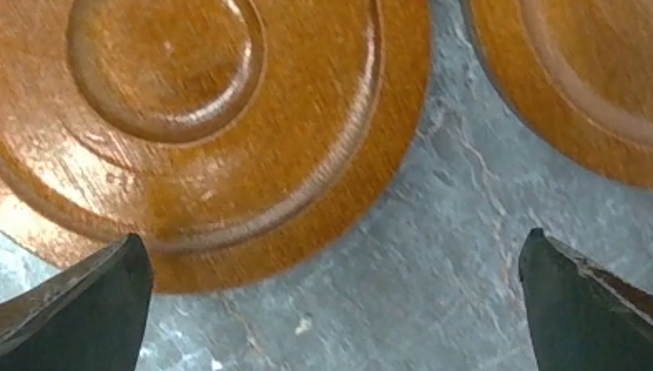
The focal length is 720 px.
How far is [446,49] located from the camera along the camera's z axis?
0.162 metres

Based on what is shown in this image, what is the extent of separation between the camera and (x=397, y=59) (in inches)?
5.94

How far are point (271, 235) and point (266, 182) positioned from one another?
0.47 inches

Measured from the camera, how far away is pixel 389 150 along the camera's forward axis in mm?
157

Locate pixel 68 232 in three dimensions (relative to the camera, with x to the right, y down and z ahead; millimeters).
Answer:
(-57, 10, 159)

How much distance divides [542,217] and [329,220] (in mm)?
54

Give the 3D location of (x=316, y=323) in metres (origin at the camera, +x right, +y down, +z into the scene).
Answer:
(-0.002, 0.034, 0.180)

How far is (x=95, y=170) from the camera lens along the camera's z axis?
15.8 centimetres

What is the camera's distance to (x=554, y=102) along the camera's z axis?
15.5 centimetres

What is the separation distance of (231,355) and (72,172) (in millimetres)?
61

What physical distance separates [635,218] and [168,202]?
0.370ft

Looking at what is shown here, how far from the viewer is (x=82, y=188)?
15.9cm

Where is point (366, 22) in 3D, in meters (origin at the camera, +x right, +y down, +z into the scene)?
(0.008, -0.034, 0.150)

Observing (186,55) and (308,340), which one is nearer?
(186,55)

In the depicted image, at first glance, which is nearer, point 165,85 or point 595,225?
point 165,85

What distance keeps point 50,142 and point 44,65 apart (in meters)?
0.016

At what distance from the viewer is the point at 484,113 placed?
6.56 inches

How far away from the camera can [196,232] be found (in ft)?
0.533

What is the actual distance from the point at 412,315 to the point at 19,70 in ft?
0.352

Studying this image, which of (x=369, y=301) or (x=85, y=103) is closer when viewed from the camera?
(x=85, y=103)

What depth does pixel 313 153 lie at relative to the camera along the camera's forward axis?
15.8cm
